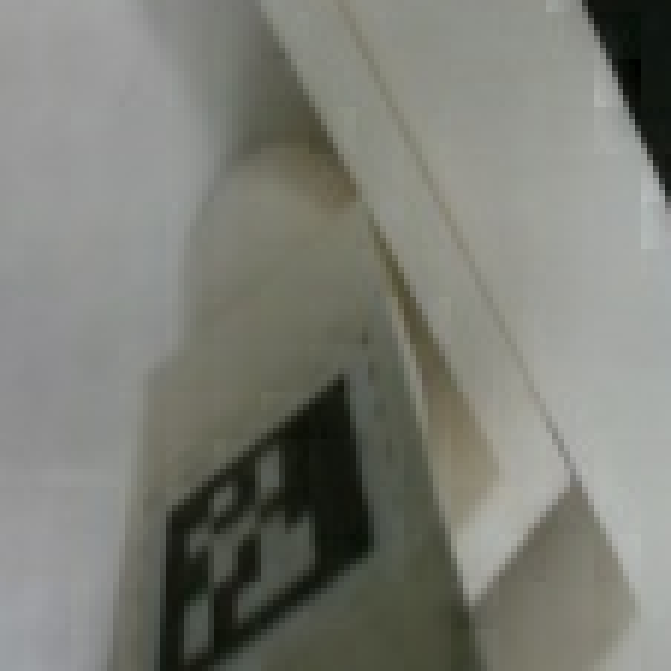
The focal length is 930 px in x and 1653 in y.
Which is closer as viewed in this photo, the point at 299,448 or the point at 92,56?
the point at 299,448

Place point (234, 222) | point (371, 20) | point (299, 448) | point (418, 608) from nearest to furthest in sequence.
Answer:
point (418, 608)
point (299, 448)
point (371, 20)
point (234, 222)

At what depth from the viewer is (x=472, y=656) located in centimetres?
6.8

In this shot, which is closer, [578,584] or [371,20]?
[371,20]

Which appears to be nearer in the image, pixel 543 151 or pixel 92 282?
pixel 543 151

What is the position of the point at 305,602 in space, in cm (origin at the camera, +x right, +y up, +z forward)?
(-0.3, -1.3, 8.1)

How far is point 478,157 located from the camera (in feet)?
0.40

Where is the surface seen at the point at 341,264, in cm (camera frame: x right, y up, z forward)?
(0.1, 0.5, 11.6)

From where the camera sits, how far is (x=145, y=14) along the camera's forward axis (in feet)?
0.46

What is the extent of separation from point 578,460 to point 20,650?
95 mm

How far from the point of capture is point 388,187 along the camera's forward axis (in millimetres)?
121

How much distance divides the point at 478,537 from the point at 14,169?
7.6 cm

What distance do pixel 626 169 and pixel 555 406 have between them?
0.066 feet

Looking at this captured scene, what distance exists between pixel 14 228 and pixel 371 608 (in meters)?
0.09

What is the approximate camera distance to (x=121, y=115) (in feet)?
0.47

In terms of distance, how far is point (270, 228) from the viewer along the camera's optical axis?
0.439 feet

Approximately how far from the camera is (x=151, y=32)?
0.14m

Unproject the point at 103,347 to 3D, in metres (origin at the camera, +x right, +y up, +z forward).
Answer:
(-0.038, -0.001, 0.150)

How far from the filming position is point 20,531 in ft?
0.51

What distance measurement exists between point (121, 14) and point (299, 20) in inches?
1.46

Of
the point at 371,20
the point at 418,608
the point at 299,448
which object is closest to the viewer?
the point at 418,608

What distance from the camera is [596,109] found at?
0.12 metres

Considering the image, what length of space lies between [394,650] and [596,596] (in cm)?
8.1
